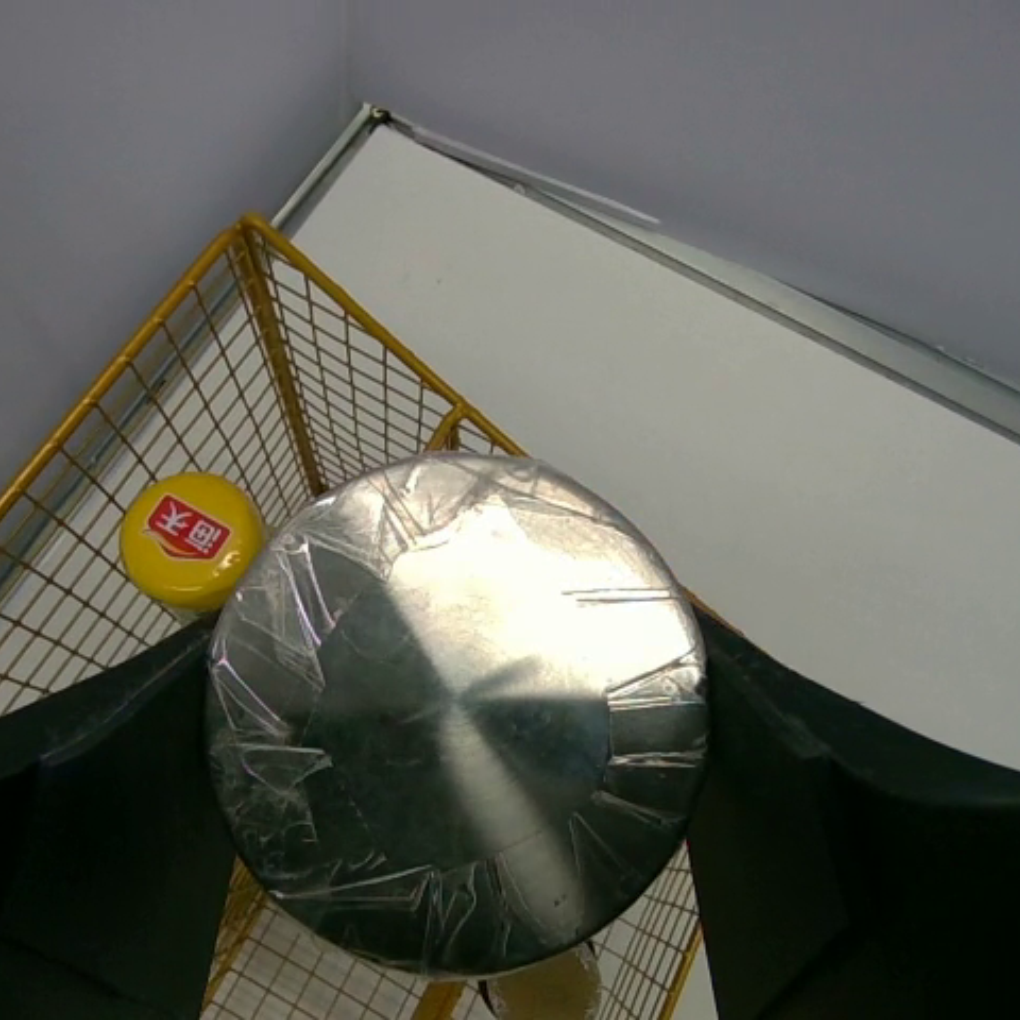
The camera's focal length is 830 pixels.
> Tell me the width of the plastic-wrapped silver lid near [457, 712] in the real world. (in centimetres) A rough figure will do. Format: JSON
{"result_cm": 7}
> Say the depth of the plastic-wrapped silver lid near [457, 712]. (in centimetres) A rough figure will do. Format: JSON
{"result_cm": 11}
